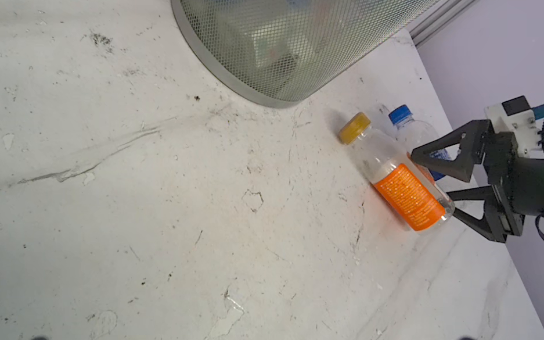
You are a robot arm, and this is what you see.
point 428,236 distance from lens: 555mm
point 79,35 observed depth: 323mm
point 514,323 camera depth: 608mm
